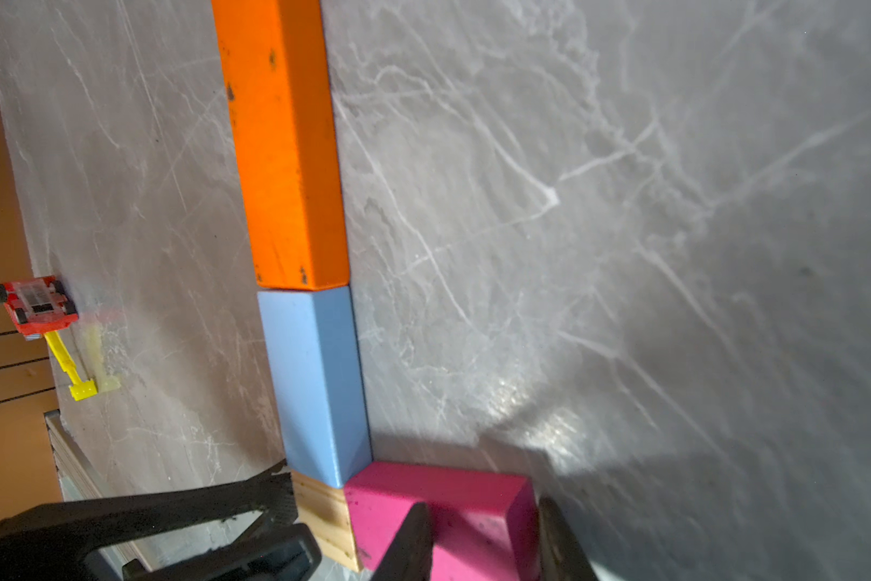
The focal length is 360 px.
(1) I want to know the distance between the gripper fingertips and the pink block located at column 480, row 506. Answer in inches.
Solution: 0.3 inches.
